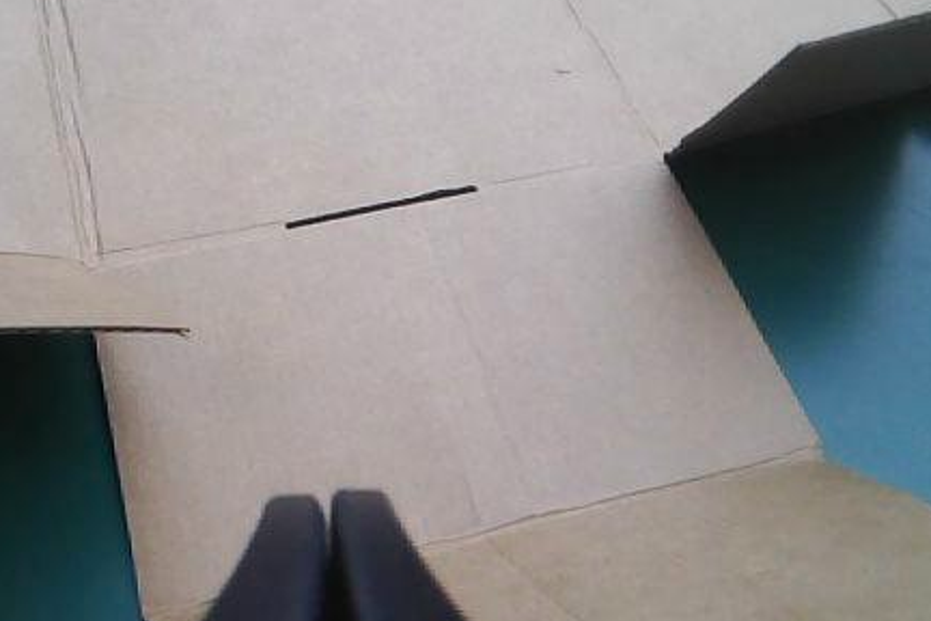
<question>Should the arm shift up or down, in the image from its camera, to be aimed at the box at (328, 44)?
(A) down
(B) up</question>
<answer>B</answer>
